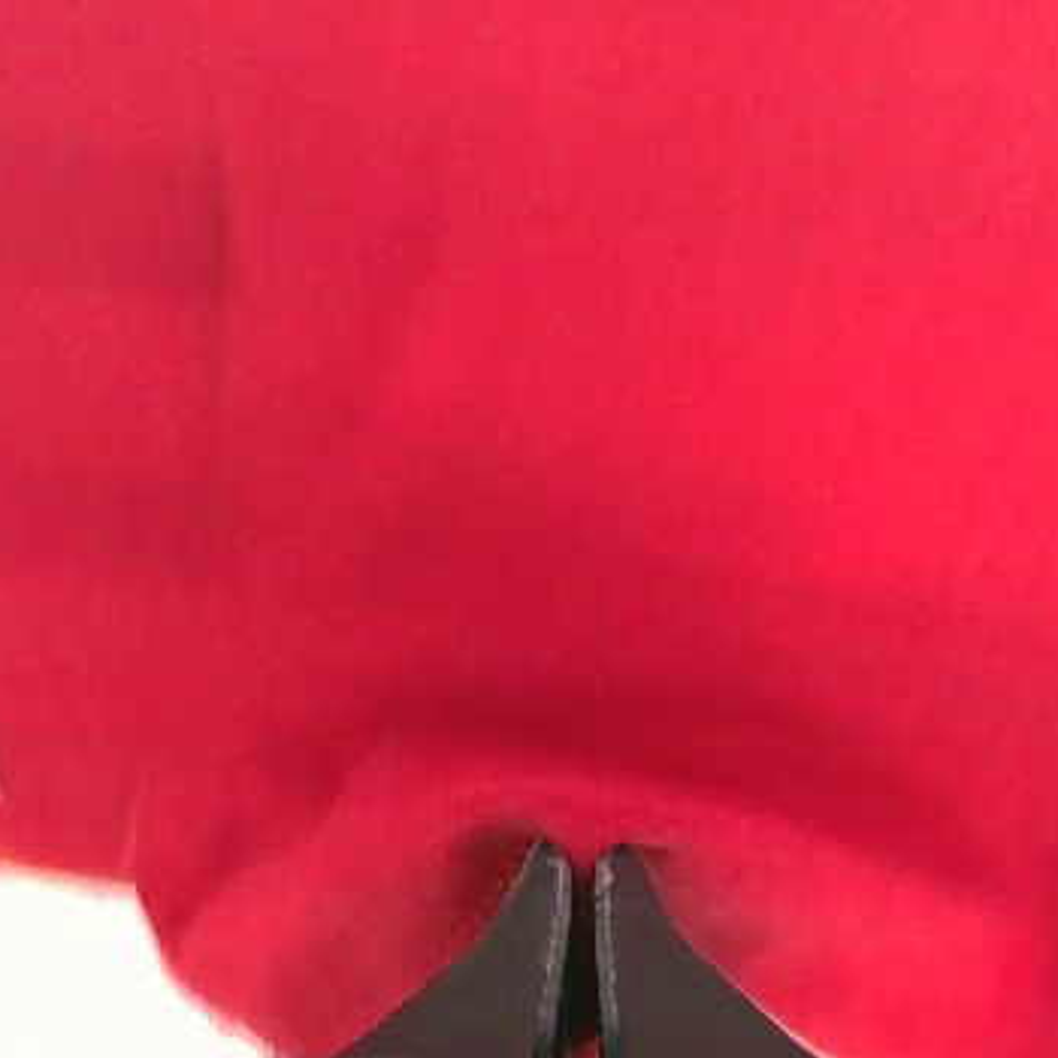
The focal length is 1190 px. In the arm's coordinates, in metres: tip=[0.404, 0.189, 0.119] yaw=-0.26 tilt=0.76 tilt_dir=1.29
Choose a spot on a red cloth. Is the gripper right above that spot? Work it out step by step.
Red cloth: at (270, 442)
Where the gripper would land: (582, 760)
Offset right in the image ≈ -0.055 m
Offset up in the image ≈ 0.060 m
Image right, in the arm's axes = (cos(yaw), sin(yaw)) = (cos(-0.26), sin(-0.26)) = (0.966, -0.257)
Image up, in the arm's axes = (-sin(yaw), cos(yaw)) = (0.257, 0.966)
Move = offset right × image right + offset up × image up = -0.055 × (0.966, -0.257) + 0.060 × (0.257, 0.966) = (-0.038, 0.072) m
New position = tip + move = (0.404, 0.189) + (-0.038, 0.072) = (0.366, 0.261) m
Length of the move = √((-0.038)² + 0.072²) = 0.081 m
Lined up (within 0.02 m)? 0.081 ≥ 0.02, so no
